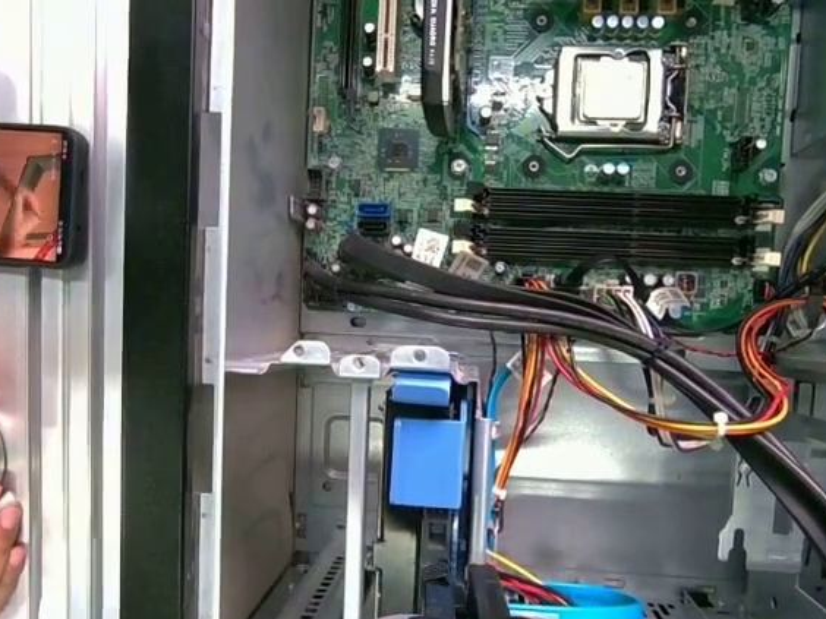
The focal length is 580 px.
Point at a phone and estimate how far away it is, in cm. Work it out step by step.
Pixel: (22, 183)
Edges: (20, 263), (22, 124)
Span in pixels = √((22 − 20)² + (263 − 124)²) = 139 px
Actual span ≈ 7.9 cm
Depth = focal length × actual span ÷ span in pixels = 580 × 7.9 ÷ 139 = 33.0 cm
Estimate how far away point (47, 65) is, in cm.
33.8
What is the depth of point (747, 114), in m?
0.294
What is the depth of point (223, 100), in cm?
16.2
